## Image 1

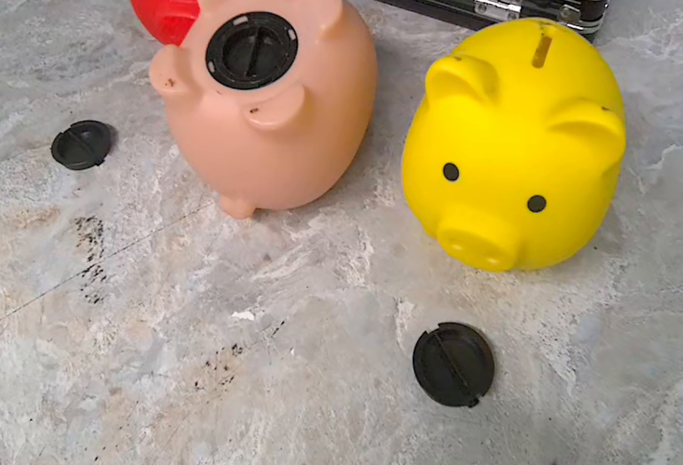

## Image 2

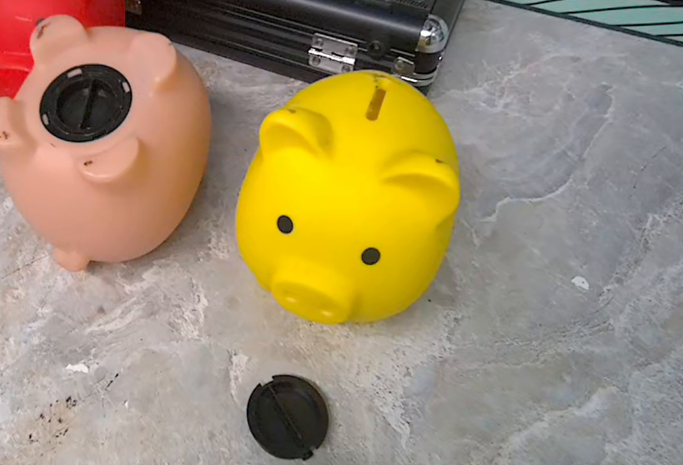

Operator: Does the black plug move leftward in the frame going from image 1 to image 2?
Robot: yes
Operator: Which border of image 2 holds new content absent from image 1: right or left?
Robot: right
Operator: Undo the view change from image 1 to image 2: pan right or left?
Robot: left
